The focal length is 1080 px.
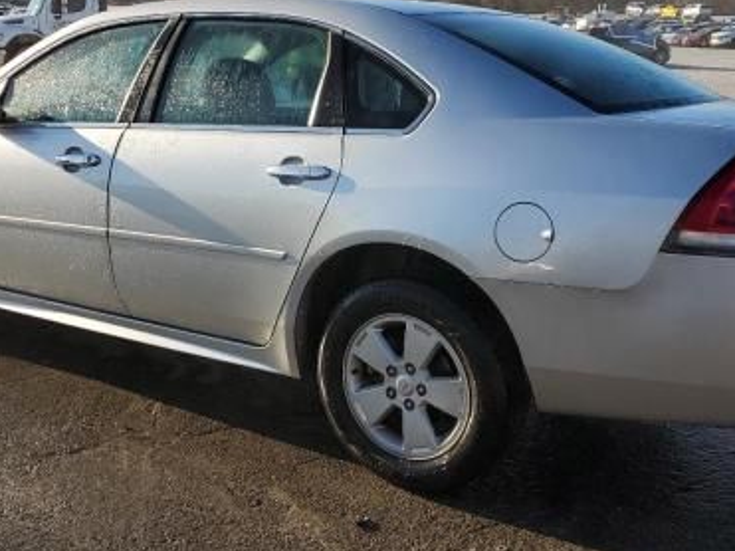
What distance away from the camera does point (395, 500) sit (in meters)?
3.43

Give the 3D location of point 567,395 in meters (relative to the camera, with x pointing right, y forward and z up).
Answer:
(0.58, 3.15, -0.35)

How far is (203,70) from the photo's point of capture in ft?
13.0

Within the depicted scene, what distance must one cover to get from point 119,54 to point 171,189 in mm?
771

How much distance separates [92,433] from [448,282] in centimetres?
150

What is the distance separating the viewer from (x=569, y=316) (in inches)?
120

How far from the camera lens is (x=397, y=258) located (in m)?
3.42

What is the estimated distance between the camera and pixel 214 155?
146 inches

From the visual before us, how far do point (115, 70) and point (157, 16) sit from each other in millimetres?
269

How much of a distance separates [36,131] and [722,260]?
9.04 feet

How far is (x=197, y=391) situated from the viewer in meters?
4.41

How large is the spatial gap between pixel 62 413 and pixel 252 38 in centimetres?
159

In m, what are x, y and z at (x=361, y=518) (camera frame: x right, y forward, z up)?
(-0.02, 3.31, -0.73)

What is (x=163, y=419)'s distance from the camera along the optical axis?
4087mm

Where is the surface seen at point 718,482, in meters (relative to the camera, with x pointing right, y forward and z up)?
(1.16, 3.64, -0.68)

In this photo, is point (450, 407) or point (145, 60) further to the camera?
point (145, 60)

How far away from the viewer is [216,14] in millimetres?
4001

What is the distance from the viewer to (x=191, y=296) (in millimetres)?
3823

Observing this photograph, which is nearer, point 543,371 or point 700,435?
point 543,371

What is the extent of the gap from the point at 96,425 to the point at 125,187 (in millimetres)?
890

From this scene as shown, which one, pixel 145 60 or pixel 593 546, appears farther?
pixel 145 60
